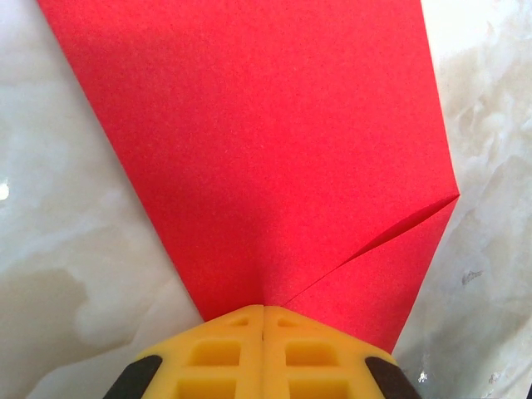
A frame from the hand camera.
**Question:** to point at the red paper at x=274, y=126 how must the gripper move in left right and up down
**Answer:** 0.3 cm right and 5.3 cm up

**Question:** How much farther forward along the gripper's axis is the red paper at x=274, y=126 than the fingertips?
**Answer:** about 1.4 cm

